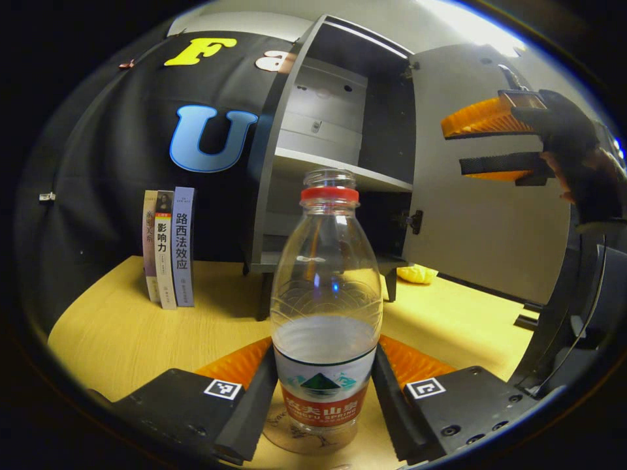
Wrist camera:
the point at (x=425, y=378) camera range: 0.067 metres
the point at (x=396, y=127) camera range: 0.519 metres
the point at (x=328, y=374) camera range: 0.084 metres
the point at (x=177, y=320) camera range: 0.313 metres
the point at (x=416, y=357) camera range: 0.090 metres
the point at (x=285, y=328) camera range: 0.093 metres
